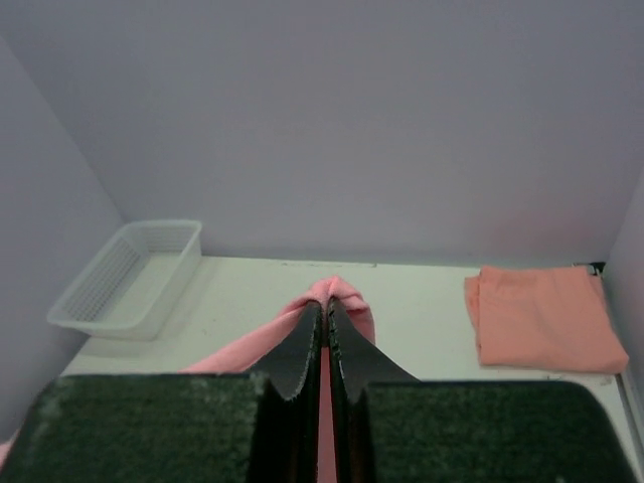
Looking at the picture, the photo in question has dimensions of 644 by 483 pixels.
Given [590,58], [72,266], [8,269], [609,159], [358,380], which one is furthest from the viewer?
[72,266]

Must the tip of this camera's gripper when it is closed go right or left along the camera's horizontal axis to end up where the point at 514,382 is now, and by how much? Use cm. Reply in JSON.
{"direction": "right", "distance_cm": 1.7}

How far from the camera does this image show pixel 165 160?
0.916 m

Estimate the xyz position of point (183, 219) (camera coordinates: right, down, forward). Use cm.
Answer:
(-38.7, -7.4, 104.5)

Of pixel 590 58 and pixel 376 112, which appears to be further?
pixel 376 112

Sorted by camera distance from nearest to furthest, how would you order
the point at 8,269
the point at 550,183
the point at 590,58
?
1. the point at 590,58
2. the point at 550,183
3. the point at 8,269

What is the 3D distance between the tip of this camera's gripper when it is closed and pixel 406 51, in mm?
601

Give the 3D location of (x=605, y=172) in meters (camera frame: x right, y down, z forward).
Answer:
(0.488, -0.133, 0.693)

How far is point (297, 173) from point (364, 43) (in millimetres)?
301

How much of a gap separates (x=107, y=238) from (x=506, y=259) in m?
1.015

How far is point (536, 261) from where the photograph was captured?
864 millimetres

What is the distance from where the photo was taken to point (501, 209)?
79.6 cm

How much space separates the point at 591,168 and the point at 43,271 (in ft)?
3.774

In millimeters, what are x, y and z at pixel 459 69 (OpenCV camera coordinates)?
(209, -287, 634)

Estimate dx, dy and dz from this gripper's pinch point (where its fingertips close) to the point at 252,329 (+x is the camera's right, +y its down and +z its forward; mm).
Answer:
(-171, 163, 725)

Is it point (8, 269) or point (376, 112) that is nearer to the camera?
point (376, 112)

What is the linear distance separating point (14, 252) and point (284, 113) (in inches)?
25.52

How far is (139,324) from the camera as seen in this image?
82.1cm

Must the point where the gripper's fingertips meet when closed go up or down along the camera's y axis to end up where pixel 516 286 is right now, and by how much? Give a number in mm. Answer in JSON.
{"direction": "down", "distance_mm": 58}

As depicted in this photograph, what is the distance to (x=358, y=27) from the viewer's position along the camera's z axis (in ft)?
2.055

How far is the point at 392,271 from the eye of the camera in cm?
92.0

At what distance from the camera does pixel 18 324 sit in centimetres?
84.2

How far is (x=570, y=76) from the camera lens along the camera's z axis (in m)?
0.603

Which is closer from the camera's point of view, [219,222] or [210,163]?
[210,163]

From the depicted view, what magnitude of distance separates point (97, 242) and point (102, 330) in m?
0.280

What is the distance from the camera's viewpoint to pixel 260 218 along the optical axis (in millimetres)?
972

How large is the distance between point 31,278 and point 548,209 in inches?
43.49
